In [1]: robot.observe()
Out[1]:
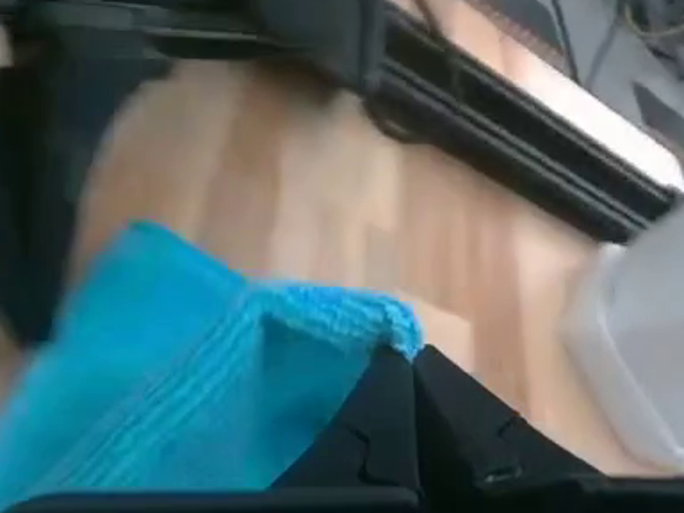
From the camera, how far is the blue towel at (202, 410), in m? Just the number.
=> 0.171
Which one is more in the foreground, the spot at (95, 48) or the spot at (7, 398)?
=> spot at (95, 48)
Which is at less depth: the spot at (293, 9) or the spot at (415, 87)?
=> spot at (293, 9)
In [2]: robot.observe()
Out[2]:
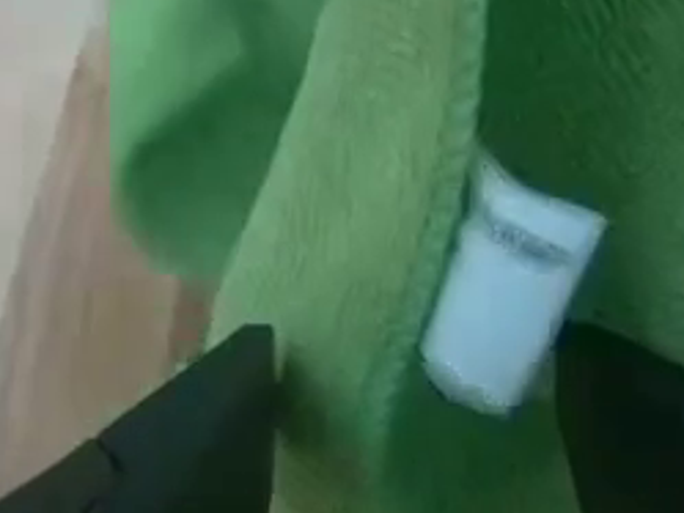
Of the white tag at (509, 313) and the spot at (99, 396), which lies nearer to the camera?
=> white tag at (509, 313)
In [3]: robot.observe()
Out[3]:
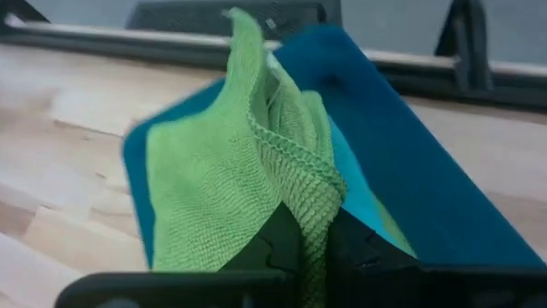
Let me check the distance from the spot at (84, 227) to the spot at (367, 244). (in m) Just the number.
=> 0.300
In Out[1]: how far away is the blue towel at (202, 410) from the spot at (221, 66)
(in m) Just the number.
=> 0.160
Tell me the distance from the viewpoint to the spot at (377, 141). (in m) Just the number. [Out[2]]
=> 0.093
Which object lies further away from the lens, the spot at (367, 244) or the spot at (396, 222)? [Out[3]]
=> spot at (396, 222)
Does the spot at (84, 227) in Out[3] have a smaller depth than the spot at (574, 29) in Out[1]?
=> yes
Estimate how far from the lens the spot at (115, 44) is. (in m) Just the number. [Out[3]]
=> 0.361
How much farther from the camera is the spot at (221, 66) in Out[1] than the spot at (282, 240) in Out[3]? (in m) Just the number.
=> 0.191
